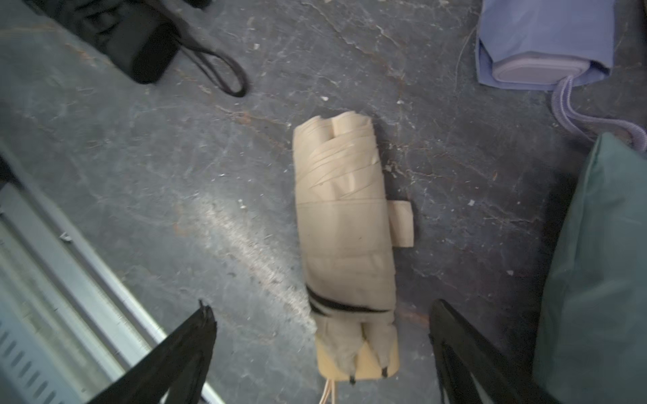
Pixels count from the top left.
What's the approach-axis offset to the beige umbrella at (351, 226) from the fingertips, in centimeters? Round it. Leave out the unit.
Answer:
5
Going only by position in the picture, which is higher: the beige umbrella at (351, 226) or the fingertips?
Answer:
the beige umbrella at (351, 226)
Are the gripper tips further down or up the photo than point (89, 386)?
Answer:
up
